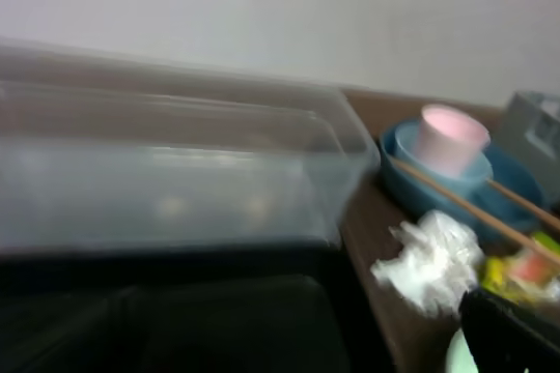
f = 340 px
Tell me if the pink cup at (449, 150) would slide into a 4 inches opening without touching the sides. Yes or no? Yes.
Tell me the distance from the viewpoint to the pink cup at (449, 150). Depth: 13.9 inches.
